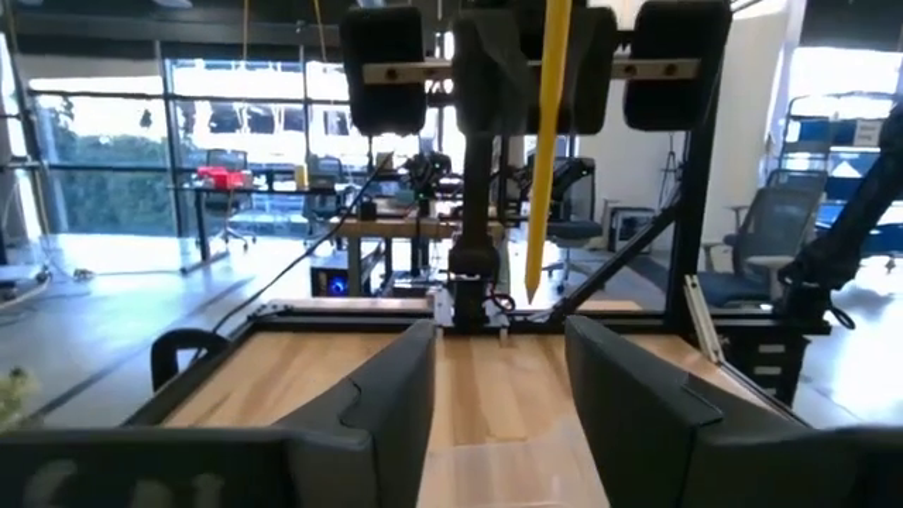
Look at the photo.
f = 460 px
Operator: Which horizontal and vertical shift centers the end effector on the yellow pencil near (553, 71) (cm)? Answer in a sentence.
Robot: To line the gripper up with the yellow pencil near (553, 71), it should move 2.5 cm to the right and 6.3 cm up.
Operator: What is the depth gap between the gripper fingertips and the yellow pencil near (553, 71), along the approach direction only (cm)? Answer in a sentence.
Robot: The forward offset of the yellow pencil near (553, 71) from the gripper's fingertips along the approach axis is 8.4 cm.
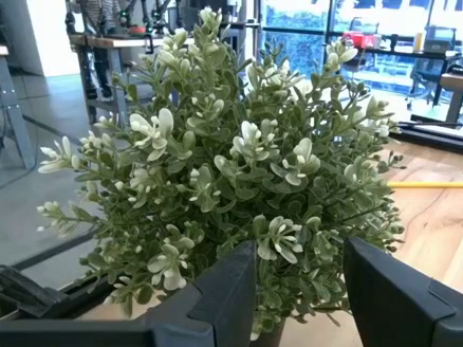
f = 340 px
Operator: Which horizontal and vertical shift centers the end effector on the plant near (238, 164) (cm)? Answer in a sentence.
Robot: To line the gripper up with the plant near (238, 164), it should move 2.2 cm to the left and 1.8 cm up.
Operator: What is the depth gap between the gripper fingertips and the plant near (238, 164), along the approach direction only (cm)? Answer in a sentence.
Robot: The forward offset of the plant near (238, 164) from the gripper's fingertips along the approach axis is 4.2 cm.
